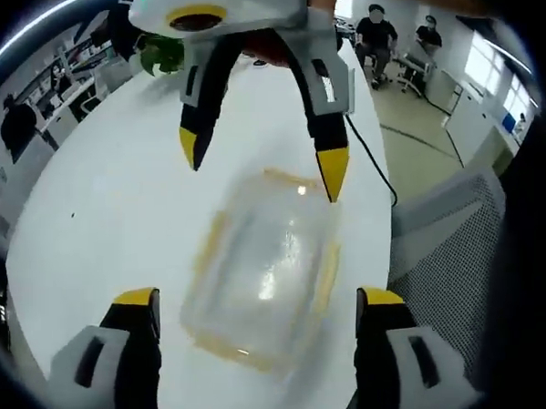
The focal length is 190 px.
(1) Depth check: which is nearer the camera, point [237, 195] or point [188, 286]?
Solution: point [188, 286]
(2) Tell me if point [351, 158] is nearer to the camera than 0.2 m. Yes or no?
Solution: no
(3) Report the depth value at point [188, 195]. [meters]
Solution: 0.274 m
